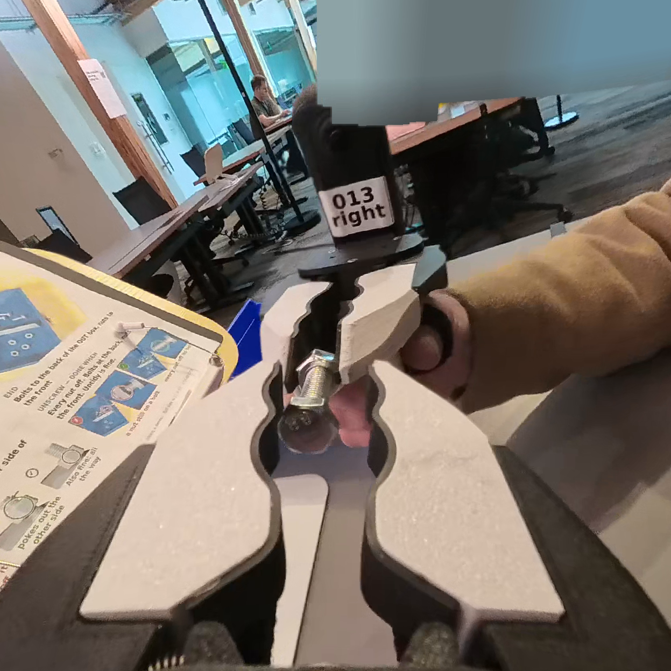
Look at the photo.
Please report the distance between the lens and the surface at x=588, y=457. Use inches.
13.9 inches
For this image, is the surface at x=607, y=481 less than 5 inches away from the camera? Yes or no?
no
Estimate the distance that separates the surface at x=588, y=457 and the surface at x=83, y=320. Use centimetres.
43.8 centimetres
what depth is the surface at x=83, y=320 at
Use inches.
14.5 inches
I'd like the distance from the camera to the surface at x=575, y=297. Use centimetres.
34.0 centimetres
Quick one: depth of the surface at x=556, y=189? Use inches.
106.4 inches
